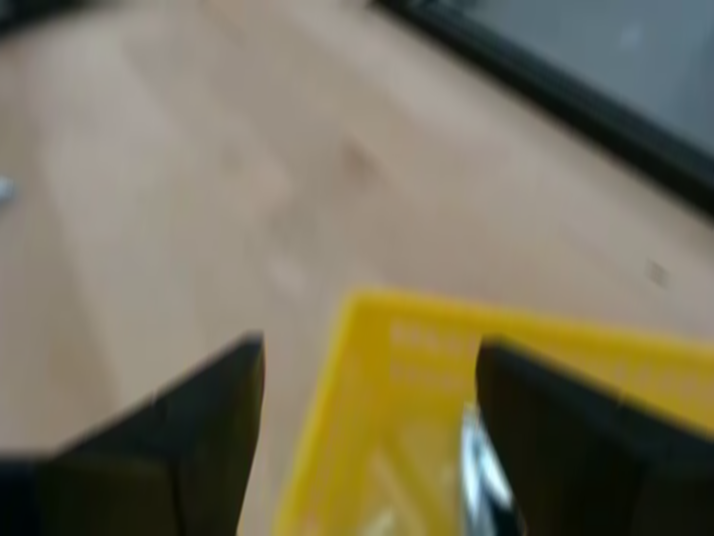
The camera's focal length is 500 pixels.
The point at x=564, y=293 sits 24.5 cm from the camera.
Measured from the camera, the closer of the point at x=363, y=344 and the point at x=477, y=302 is the point at x=363, y=344.
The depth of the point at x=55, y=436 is 21.3 cm.
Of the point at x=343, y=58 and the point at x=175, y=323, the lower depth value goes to the point at x=175, y=323.
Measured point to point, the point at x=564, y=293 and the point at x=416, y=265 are 7.2 cm apart.
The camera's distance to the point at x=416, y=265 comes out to 26.0 cm.
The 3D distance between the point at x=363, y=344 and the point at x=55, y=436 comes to 15.2 cm.
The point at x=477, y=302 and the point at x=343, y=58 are 24.2 cm apart.
